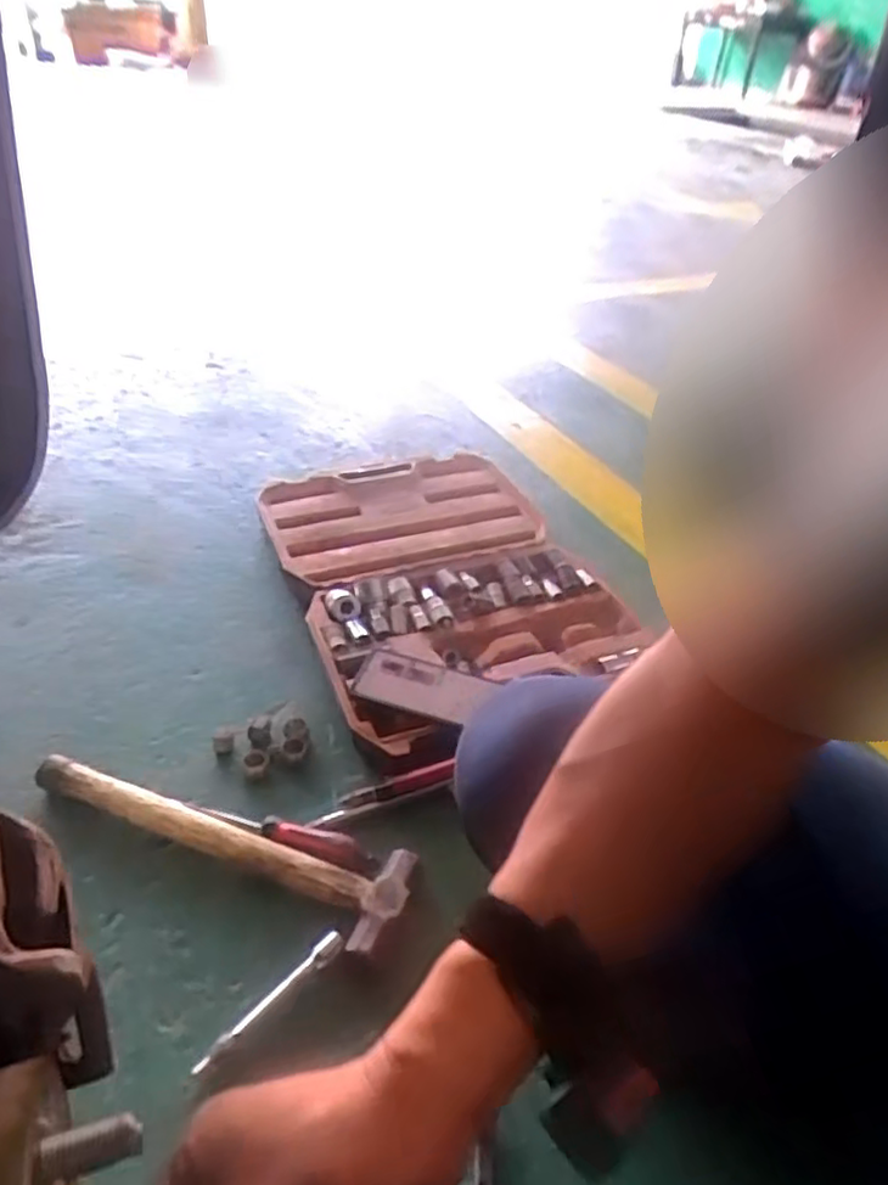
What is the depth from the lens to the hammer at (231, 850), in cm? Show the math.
Edges: (34, 778), (410, 883)
Real size across the view ~ 37.0 cm
Size in the image = sqrt((410 - 34)**2 + (883 - 778)**2) = 390 px
Focal length ~ 770 px
Depth = focal length * real size / size in the image = 770 * 37.0 / 390 = 73.1 cm
